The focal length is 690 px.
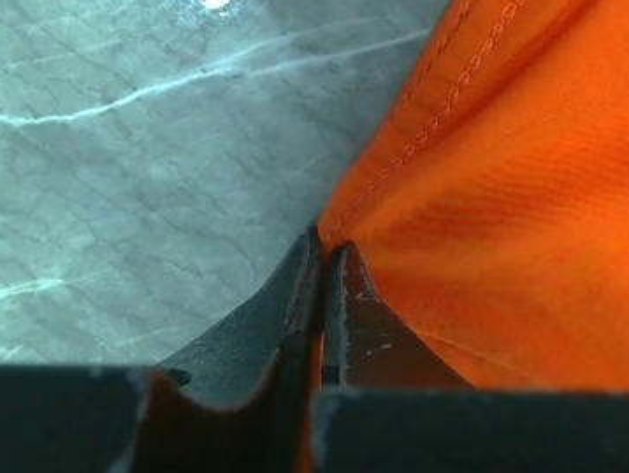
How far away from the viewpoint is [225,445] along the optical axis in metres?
0.047

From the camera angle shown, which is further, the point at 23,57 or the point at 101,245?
the point at 101,245

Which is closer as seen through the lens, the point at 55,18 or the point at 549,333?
the point at 55,18

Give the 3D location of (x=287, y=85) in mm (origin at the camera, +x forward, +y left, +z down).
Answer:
(134, 5, -30)

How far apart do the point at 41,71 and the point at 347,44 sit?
0.198 ft

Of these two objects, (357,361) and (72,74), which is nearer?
(357,361)

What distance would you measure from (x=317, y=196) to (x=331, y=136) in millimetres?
14

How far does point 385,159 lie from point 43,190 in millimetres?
73

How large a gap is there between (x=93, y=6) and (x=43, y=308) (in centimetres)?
7.4

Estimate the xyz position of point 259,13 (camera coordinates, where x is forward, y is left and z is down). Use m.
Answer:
(0.127, 0.010, -0.042)

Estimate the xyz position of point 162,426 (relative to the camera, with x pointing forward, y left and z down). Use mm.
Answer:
(40, 8, 11)

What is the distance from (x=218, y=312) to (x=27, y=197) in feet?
0.161

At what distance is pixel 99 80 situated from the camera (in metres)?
0.136

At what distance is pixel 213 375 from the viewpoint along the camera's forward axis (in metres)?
0.079

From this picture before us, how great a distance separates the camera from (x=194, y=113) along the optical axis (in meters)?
0.139

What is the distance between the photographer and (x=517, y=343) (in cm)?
16.2

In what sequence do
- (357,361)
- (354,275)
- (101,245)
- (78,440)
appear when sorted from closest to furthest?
(78,440)
(357,361)
(354,275)
(101,245)

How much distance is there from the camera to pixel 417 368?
0.082 meters

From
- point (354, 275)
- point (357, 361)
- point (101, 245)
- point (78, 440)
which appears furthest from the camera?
point (101, 245)

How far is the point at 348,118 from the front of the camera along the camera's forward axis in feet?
0.451

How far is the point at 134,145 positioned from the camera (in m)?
0.143

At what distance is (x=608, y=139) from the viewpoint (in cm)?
13.3

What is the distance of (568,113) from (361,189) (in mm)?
44
